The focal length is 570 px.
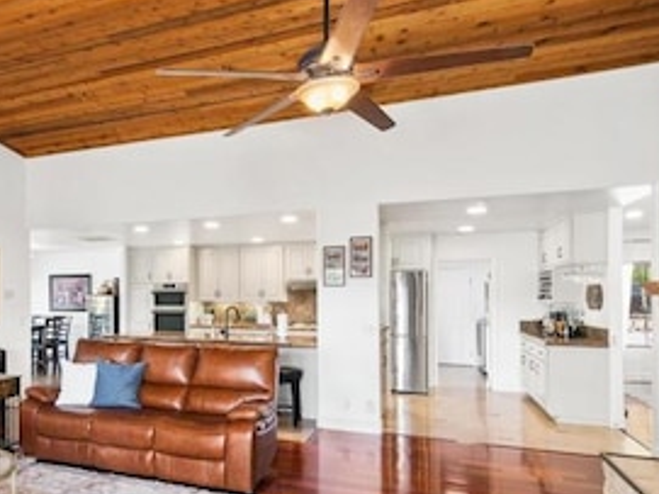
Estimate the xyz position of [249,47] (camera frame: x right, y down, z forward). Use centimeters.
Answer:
(-63, -138, 419)

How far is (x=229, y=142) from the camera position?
592cm

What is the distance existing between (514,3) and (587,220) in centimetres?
322

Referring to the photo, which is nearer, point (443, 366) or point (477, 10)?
point (477, 10)

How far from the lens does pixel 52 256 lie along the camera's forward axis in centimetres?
945

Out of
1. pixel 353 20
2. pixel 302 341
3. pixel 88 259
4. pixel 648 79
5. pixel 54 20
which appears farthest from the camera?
pixel 88 259

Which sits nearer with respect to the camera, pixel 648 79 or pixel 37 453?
pixel 37 453

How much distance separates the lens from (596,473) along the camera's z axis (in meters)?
4.59

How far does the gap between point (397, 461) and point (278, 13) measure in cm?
333

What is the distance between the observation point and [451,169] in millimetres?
5510

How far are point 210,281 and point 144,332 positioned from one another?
1324 millimetres

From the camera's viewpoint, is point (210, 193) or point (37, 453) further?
point (210, 193)

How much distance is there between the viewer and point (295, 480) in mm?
3946

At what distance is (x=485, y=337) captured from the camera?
901 cm

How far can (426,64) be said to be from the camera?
9.85ft

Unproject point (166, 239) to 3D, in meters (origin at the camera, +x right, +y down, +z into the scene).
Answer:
(-2.43, -0.09, 8.03)

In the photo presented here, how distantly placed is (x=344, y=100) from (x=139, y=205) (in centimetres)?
369

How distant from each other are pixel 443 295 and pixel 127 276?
492cm

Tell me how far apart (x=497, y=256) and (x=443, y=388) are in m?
1.99

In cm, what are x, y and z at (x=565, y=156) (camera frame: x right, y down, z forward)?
(171, -65, 533)

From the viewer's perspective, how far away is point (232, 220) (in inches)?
249

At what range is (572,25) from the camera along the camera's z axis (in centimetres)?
450

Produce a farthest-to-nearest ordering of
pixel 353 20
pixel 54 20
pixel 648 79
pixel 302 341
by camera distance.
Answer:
pixel 302 341, pixel 648 79, pixel 54 20, pixel 353 20
